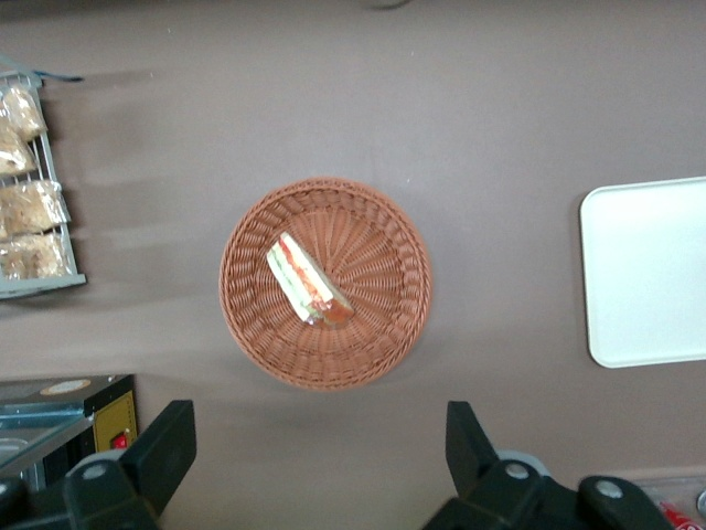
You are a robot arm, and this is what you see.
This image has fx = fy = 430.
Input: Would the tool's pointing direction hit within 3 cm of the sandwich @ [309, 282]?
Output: No.
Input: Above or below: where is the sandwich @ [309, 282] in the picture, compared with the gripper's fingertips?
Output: Above.
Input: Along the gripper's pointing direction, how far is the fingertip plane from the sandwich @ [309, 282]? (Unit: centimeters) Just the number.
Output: 37.9
